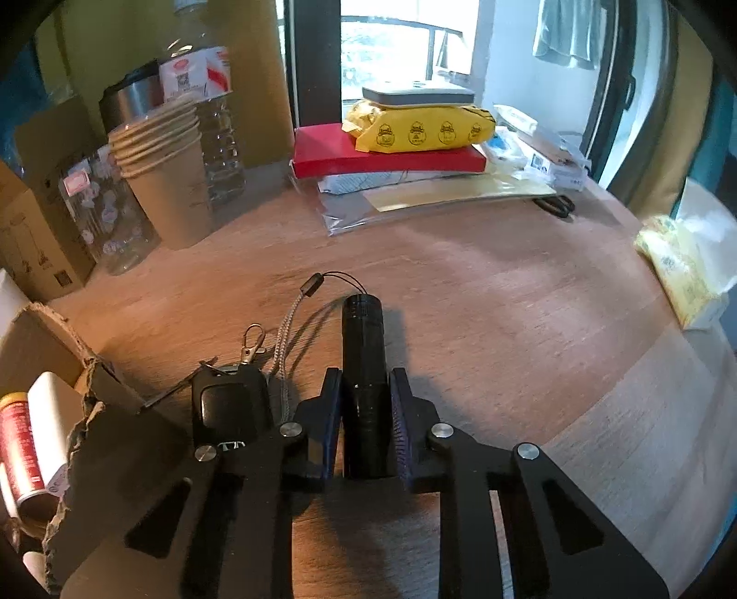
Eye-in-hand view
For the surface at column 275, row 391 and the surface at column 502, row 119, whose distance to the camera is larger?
The surface at column 502, row 119.
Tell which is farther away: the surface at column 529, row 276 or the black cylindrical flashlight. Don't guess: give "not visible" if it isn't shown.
The surface at column 529, row 276.
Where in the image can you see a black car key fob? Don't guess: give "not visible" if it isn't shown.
column 228, row 406
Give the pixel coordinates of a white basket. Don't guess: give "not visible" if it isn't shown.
not visible
